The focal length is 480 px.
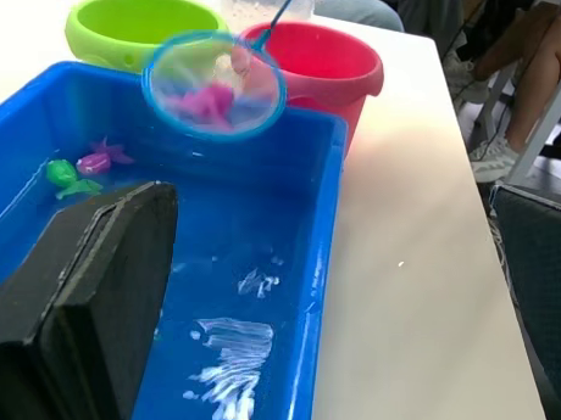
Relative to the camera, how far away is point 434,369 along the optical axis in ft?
0.826

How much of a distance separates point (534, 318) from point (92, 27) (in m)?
0.364

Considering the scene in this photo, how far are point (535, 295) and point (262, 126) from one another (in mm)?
197

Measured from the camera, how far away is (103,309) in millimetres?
61

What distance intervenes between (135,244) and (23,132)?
241 mm

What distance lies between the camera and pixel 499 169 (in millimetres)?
1494

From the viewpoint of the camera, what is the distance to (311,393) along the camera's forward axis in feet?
0.517

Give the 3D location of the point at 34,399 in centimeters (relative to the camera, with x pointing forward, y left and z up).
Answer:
(5.8, 2.9, -2.3)

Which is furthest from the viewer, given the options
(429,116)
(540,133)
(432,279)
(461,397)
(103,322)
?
(540,133)

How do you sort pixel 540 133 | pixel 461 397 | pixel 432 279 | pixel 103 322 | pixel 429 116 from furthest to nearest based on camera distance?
pixel 540 133, pixel 429 116, pixel 432 279, pixel 461 397, pixel 103 322

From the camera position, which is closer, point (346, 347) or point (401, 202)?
point (346, 347)

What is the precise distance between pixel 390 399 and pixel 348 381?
0.075 ft

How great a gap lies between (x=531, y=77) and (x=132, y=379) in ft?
5.067

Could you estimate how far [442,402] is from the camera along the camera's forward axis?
0.775 ft

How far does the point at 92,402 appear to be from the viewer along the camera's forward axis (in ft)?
0.214

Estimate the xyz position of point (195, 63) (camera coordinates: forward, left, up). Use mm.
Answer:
(272, 46, 81)

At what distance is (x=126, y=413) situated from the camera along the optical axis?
0.230 ft

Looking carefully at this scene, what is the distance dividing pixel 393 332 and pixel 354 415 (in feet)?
0.201

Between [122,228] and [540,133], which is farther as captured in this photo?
[540,133]

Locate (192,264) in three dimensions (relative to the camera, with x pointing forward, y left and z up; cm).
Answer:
(26.9, 4.8, -3.0)

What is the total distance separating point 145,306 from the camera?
0.078 meters

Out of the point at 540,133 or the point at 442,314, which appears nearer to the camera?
the point at 442,314

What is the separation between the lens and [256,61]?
0.276 m
